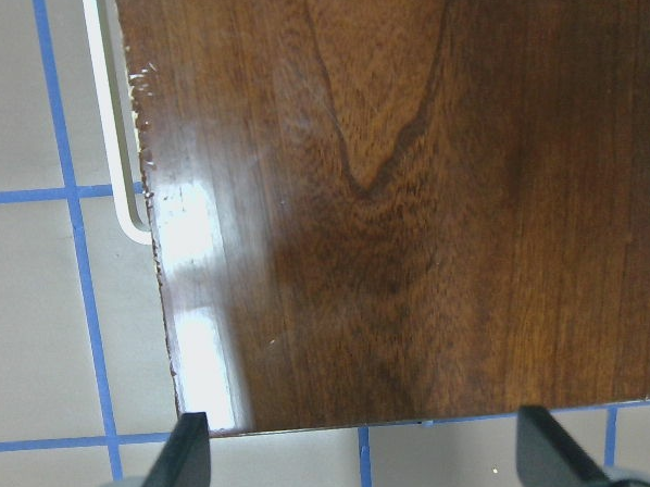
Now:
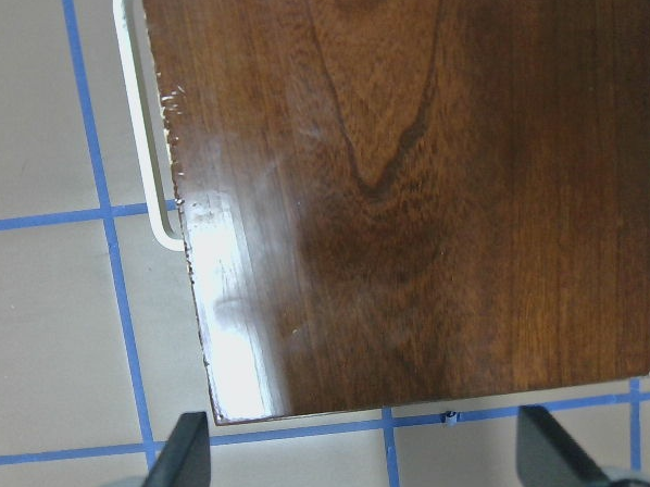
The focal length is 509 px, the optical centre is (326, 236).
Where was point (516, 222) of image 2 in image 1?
[519, 233]
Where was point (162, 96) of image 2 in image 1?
[131, 73]
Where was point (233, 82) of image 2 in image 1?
[213, 61]
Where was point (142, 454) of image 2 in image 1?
[105, 448]
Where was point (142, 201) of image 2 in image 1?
[109, 183]
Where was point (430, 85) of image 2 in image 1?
[435, 77]
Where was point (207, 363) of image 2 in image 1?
[174, 373]
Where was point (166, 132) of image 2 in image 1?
[135, 114]
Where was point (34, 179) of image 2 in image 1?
out of view
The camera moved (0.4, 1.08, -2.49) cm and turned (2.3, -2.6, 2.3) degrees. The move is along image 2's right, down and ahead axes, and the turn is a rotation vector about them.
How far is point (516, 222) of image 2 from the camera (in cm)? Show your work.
In image 1: (519, 233)
Lens distortion: small
Corrected for the turn = (519, 233) rotated by (-2.3, 2.6, -2.3) degrees = (546, 245)
Parallax in x = 546 - 516 = 30 px
Pixels from centre = 546 - 326 = 220 px
Depth = (focal length × move right - pixels from centre × move ahead) / parallax = (509 × 0.4 - 220 × (-2.49)) / 30 = (203.6 - (-547.8)) / 30 = 751.4 / 30 = 25.0 cm
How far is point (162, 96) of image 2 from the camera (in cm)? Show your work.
In image 1: (131, 73)
Lens distortion: small
Corrected for the turn = (131, 73) rotated by (-2.3, 2.6, -2.3) degrees = (153, 105)
Parallax in x = 153 - 162 = -9 px, too small to triangulate
Depth by eye ≈ 24.5 cm
